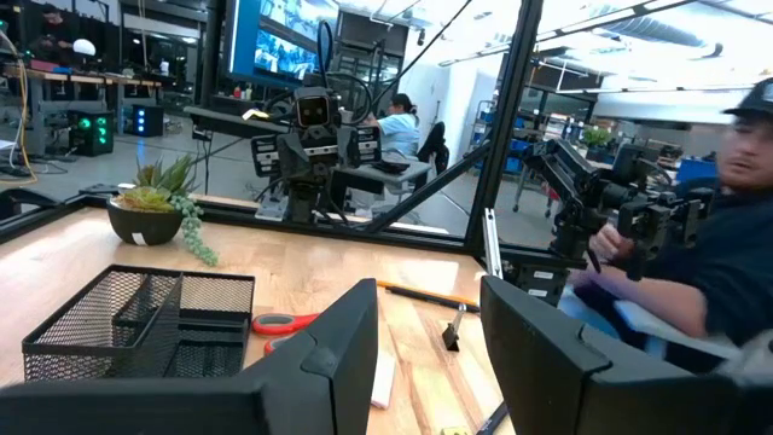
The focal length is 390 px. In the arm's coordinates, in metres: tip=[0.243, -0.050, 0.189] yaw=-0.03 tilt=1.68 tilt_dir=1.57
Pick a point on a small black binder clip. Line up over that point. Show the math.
Small black binder clip: pixel (452, 336)
Spot straight below the gripper: below the picture
Offset right in the picture ≈ 0.099 m
Offset up in the picture ≈ 0.316 m
Picture right, in the arm's axes = (cos(yaw), sin(yaw)) = (cos(-0.03), sin(-0.03)) = (1.000, -0.030)
Picture up, in the arm's axes = (-sin(yaw), cos(yaw)) = (0.030, 1.000)
Move = offset right × picture right + offset up × picture up = 0.099 × (1.000, -0.030) + 0.316 × (0.030, 1.000) = (0.108, 0.313) m
Goal = tip + move = (0.243, -0.050) + (0.108, 0.313) = (0.351, 0.263) m
Length of the move = √(0.108² + 0.313²) = 0.331 m
Lined up before the move (within 0.02 m)? 0.331 ≥ 0.02, so no
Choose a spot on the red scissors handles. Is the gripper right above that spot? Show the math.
Red scissors handles: pixel (284, 323)
Spot straight below the gripper: below the picture
Offset right in the picture ≈ -0.095 m
Offset up in the picture ≈ 0.298 m
Picture right, in the arm's axes = (cos(yaw), sin(yaw)) = (cos(-0.03), sin(-0.03)) = (1.000, -0.030)
Picture up, in the arm's axes = (-sin(yaw), cos(yaw)) = (0.030, 1.000)
Move = offset right × picture right + offset up × picture up = -0.095 × (1.000, -0.030) + 0.298 × (0.030, 1.000) = (-0.086, 0.301) m
Goal = tip + move = (0.243, -0.050) + (-0.086, 0.301) = (0.157, 0.251) m
Length of the move = √((-0.086)² + 0.301²) = 0.313 m
Lined up (within 0.02 m)? 0.313 ≥ 0.02, so no
